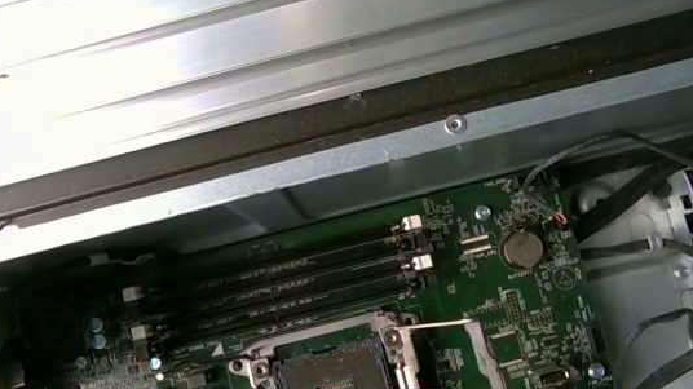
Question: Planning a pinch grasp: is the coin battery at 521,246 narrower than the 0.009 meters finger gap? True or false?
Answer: False.

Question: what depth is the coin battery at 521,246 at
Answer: Approximately 0.266 meters.

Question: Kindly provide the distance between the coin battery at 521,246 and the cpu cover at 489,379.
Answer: Approximately 0.071 meters.

